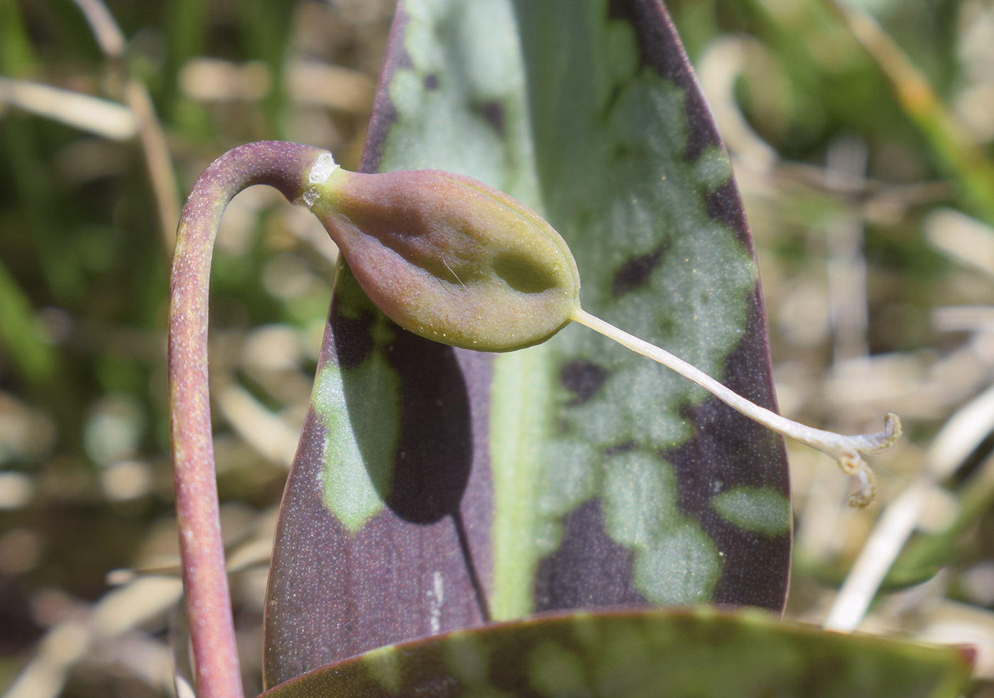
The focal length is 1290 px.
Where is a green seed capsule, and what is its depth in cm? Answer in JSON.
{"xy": [449, 256], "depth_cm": 6.9}
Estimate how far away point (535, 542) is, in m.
0.078
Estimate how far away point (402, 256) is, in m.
0.069
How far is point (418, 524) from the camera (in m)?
0.075
